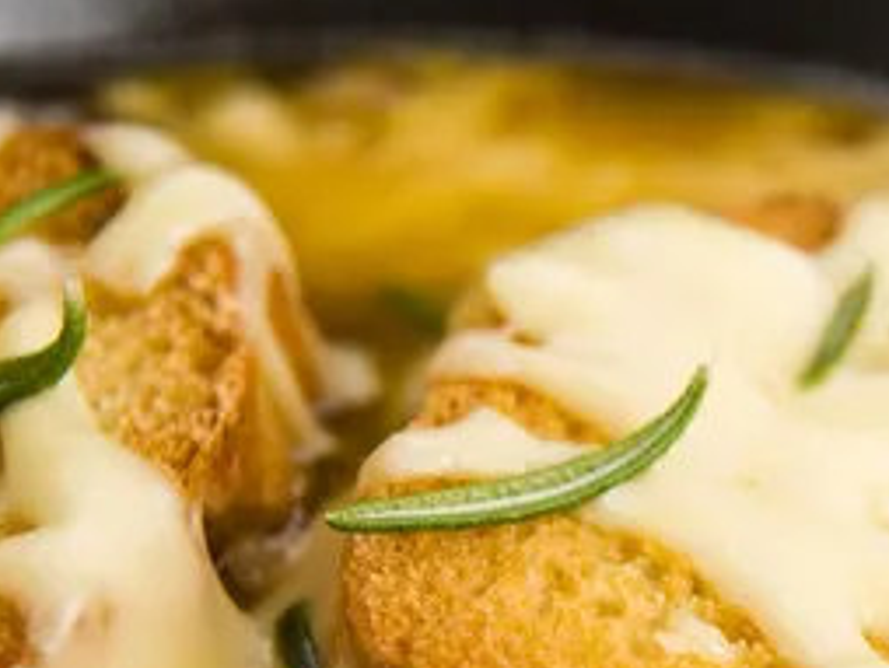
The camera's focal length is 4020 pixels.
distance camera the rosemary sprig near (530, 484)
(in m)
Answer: 0.244 m.
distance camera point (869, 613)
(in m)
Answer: 0.245 m.
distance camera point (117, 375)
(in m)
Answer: 0.267 m.
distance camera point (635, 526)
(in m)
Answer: 0.247 m.
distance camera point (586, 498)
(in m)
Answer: 0.244 m.
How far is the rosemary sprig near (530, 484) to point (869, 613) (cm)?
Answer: 2.2 cm.
